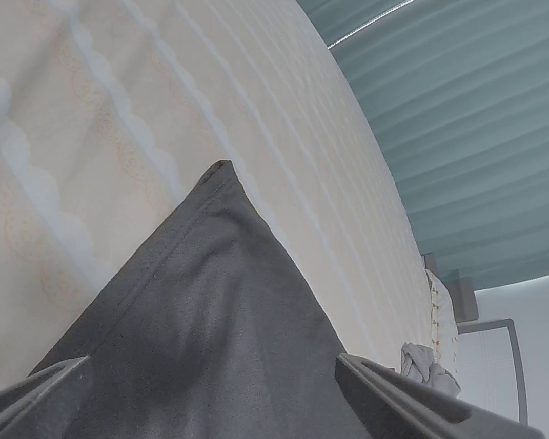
Query: depth check: the spot at (353,110) vs the spot at (204,247), which is farther
Result: the spot at (353,110)
Query: depth check: the spot at (422,371) vs the spot at (151,4), which is farther
Result: the spot at (422,371)
Query: depth check: the spot at (214,308) vs the spot at (305,212), which is farther
Result: the spot at (305,212)
Query: Please compute the straight-line distance between the spot at (411,163) and the spot at (353,110). Round it.
Result: 71 centimetres
Query: Please report the distance between the lens and the spot at (411,163). Round it.
Result: 138 centimetres
